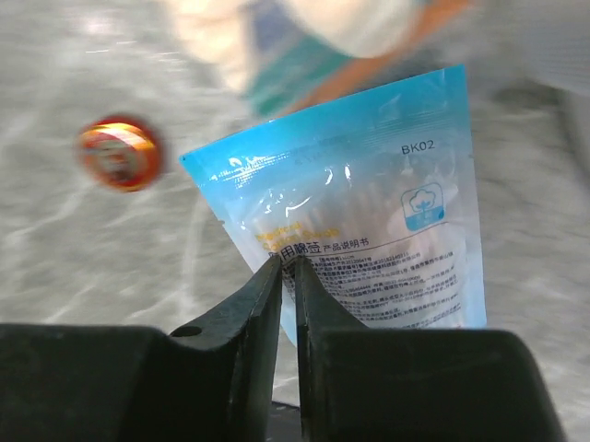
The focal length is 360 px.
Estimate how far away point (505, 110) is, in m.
0.120
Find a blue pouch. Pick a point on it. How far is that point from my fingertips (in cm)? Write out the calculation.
Where the fingertips would meet: at (289, 264), depth: about 14.9 cm
Blue pouch: at (357, 183), depth: about 12.4 cm
Ahead = object depth - fingertip depth = 12.4 - 14.9 = -2.5 cm
Right of the fingertips: about 2.4 cm
Down from the fingertips: about -3.1 cm
Distance = sqrt(ahead^2 + right^2 + down^2) = sqrt((-2.5)^2 + 2.4^2 + (-3.1)^2) = 4.6 cm
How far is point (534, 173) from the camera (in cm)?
13.3
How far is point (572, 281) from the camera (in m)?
0.163
